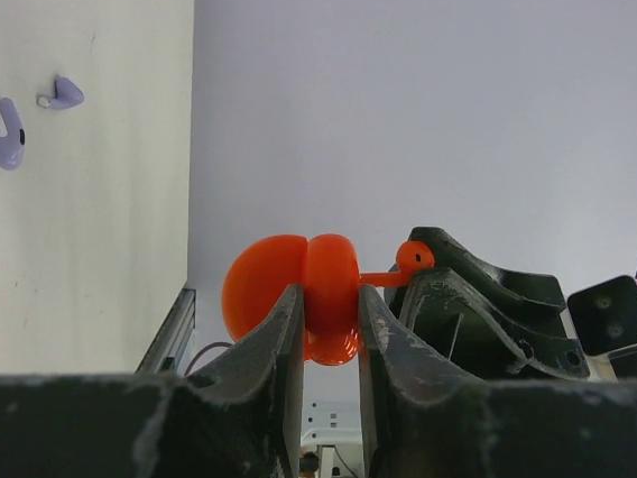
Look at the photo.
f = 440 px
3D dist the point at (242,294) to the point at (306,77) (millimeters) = 631
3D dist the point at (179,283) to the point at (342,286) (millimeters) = 590
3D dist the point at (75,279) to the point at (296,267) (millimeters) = 209
